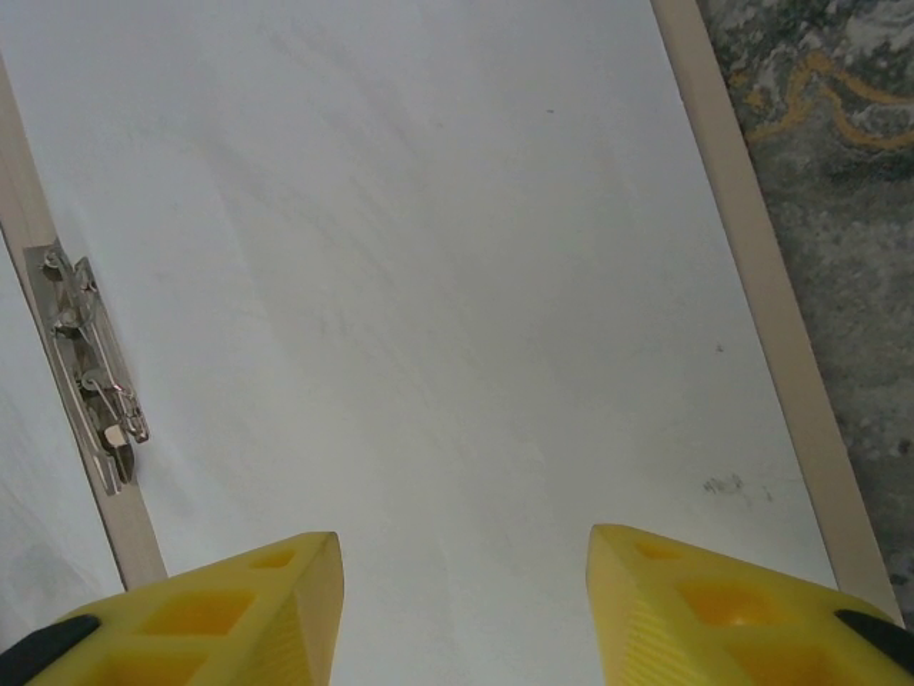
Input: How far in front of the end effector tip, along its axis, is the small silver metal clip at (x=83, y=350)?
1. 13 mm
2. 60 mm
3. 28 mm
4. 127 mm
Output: 4. 127 mm
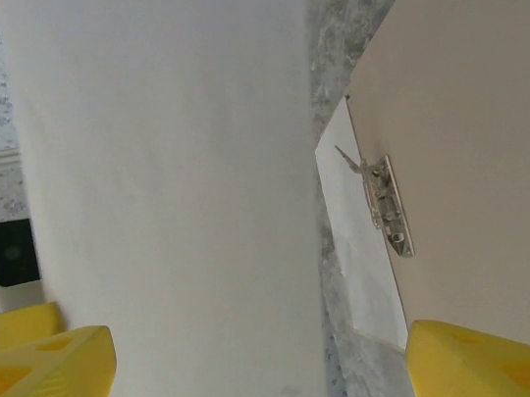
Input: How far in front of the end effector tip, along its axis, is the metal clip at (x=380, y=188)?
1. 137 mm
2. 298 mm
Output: 2. 298 mm
